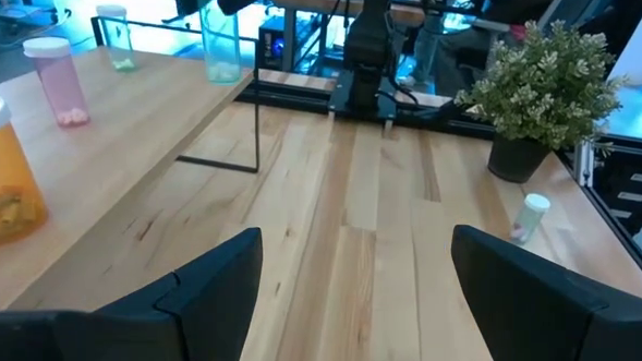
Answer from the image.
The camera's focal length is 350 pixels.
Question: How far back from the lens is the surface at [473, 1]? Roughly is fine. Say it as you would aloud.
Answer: one hundred seventy-five centimetres

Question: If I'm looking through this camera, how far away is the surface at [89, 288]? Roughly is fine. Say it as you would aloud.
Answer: thirty-three centimetres

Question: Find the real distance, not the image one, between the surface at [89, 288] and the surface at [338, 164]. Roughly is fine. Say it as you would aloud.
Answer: thirty-five centimetres

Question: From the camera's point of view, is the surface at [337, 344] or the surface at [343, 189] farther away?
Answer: the surface at [343, 189]

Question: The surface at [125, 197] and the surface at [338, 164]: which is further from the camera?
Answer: the surface at [338, 164]

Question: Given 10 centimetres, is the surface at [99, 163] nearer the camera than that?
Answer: no

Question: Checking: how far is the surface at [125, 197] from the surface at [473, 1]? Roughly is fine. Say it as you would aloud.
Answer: one hundred ninety-nine centimetres

